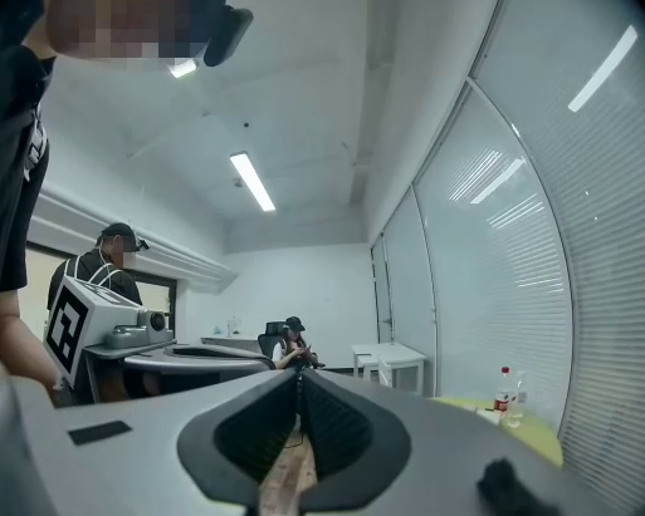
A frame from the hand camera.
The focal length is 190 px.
Work out how far pixel (406, 162) is from pixel (218, 121). Use m.
2.16 meters.
Work out how far pixel (151, 255) is from pixel (137, 197). Use m.
0.80 meters.
Work out how far pixel (288, 192) is from pixel (145, 259). Use m.
2.64 meters.
